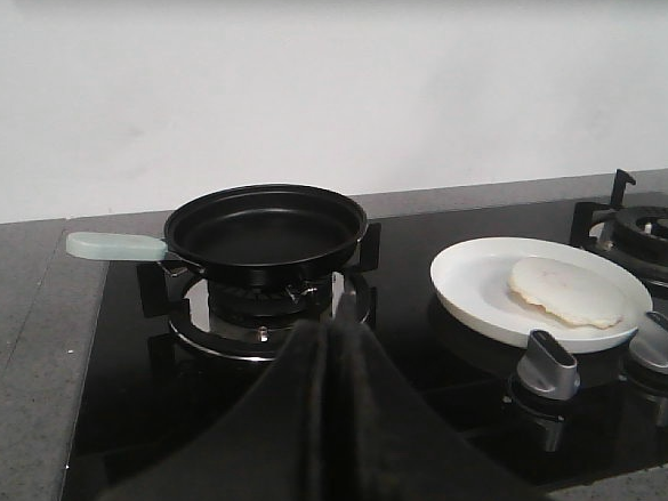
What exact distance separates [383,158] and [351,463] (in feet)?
2.352

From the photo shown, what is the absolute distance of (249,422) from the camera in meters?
0.079

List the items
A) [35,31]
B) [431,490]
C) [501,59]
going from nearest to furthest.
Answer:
[431,490], [35,31], [501,59]

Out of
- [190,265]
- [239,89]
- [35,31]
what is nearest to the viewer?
[190,265]

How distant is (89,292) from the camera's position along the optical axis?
21.12 inches

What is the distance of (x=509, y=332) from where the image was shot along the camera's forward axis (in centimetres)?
44.6

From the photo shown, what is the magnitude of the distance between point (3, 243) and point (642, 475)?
2.096 ft

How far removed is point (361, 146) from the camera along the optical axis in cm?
76.3

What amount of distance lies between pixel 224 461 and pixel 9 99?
26.83 inches

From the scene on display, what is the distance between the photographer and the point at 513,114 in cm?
80.8

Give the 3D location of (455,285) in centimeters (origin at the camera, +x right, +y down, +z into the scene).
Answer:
(11.5, 3.3, 53.2)

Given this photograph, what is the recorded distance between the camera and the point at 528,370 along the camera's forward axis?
0.404 metres

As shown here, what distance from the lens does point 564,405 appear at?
1.301 feet

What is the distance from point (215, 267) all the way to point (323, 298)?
0.331ft

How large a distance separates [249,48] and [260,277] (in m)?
0.376

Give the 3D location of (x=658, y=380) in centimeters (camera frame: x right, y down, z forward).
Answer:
(24.1, 9.6, 42.1)

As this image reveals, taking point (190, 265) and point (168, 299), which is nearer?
point (190, 265)

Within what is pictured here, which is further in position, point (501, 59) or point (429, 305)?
point (501, 59)

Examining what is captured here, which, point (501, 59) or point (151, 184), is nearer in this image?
point (151, 184)

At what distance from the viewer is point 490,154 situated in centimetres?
82.6

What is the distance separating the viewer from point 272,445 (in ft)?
0.236

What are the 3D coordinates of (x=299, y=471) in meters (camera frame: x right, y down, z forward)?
(-0.004, 0.026, 0.066)

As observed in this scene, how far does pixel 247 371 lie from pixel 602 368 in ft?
0.892
